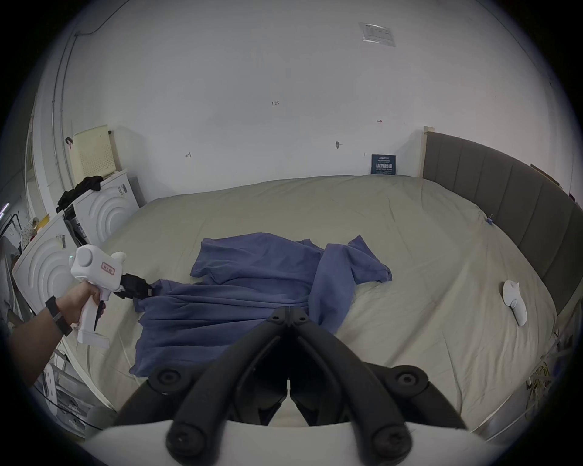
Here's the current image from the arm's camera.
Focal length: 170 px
**Question:** Am I right that point column 300, row 243 is closer to the camera than point column 253, row 160, or not? Yes or no?
**Answer:** Yes

**Question:** What's the depth of point column 188, row 232 in this frame? Give it in centimeters. Tell me briefly.
**Answer:** That's 58.0 cm.

**Question:** Quick one: point column 256, row 136 nearer the lens than point column 307, row 201? Yes or no?
**Answer:** No

**Question:** So how far away from us is point column 263, row 163 in this picture? Give it in centimeters. Tell me briefly.
**Answer:** Depth: 100.5 cm.

